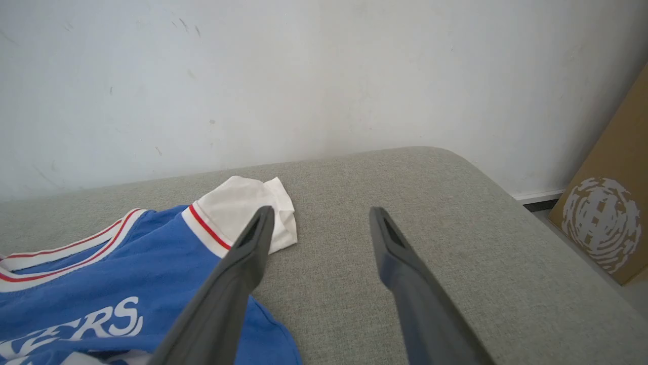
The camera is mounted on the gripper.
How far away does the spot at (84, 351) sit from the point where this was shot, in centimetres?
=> 16.2 cm
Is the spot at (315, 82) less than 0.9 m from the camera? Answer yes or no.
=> Yes
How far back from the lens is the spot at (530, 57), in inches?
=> 18.8 in
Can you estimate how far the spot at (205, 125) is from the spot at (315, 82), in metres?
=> 0.227 m
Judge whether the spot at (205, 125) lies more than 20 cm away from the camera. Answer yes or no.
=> Yes
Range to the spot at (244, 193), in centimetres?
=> 30.6 cm
